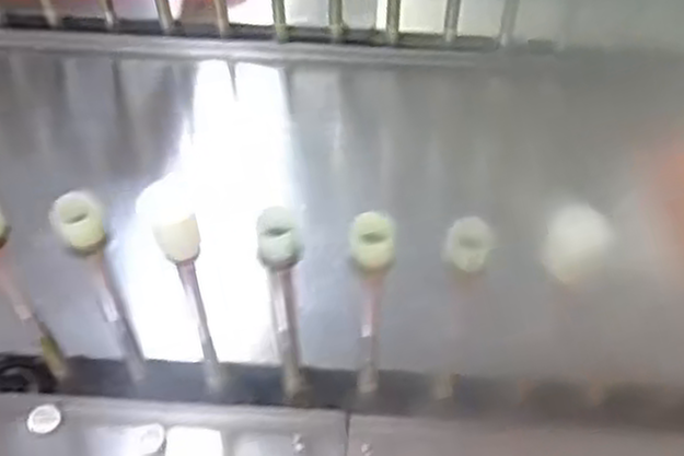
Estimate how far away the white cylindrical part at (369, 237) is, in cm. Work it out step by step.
Opposite edges: (372, 210), (372, 272)
Actual size ≈ 3.1 cm
Size in pixels = 272 − 210 = 62 px
Focal length ≈ 840 px
Depth = focal length × actual size / size in pixels = 840 × 3.1 / 62 = 42.0 cm
